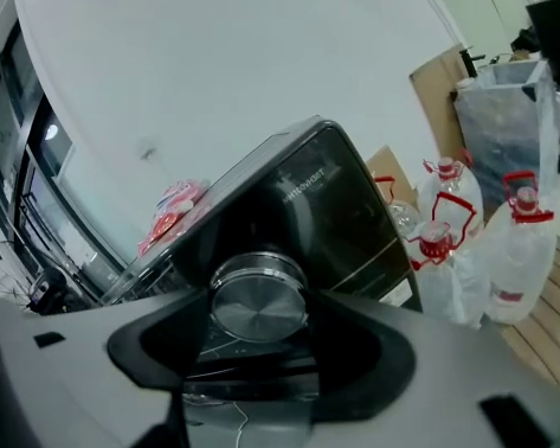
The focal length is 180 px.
point (128, 193) distance to camera (meters)	0.791
point (146, 186) distance to camera (meters)	0.789
camera depth of point (184, 82) (meters)	0.582
point (256, 312) depth from viewpoint (meters)	0.100
Euclidean distance point (184, 82) to point (146, 186) (meters)	0.576
point (272, 98) ↔ point (307, 53) distance (meters)	0.267
